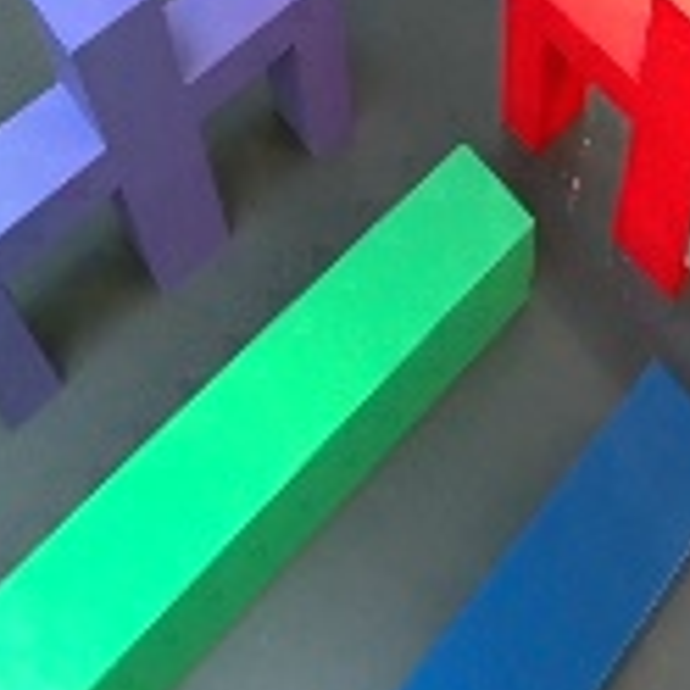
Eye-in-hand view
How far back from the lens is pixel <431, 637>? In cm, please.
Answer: 28.2 cm
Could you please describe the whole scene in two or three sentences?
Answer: A bright green rectangular bar lies diagonally across a dark grey surface, with part of a flat blue piece at the lower right. A purple-blue piece with several leg-like prongs is at the upper left, and a red piece with similar prongs is at the upper right. Most of the objects are cut off by the edges of the picture.
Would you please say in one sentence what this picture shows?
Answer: It shows a close-up of colourful block-like pieces in green, blue, purple and red on a dark grey surface.
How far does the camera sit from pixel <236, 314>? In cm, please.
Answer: 33.8 cm
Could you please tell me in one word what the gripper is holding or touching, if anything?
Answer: Nothing
